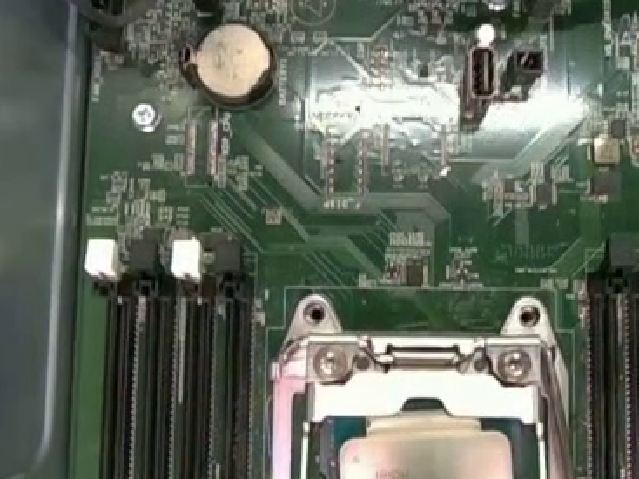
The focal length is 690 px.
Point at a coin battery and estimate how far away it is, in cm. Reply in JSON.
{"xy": [227, 60], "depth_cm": 18.1}
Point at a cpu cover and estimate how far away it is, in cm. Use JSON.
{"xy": [281, 471], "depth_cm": 17.4}
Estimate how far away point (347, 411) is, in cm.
17.2
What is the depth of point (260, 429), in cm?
17.5
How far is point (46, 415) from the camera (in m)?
0.169
